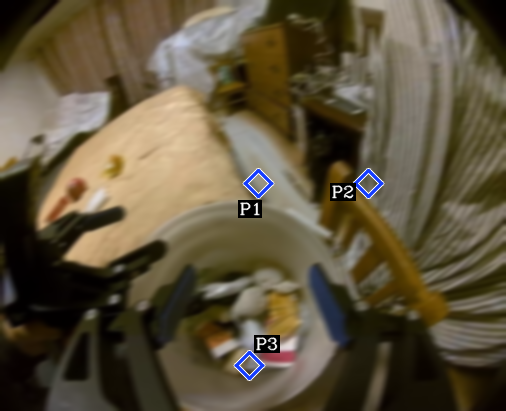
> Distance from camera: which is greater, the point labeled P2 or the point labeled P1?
The point labeled P1.
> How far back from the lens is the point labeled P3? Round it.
26 centimeters.
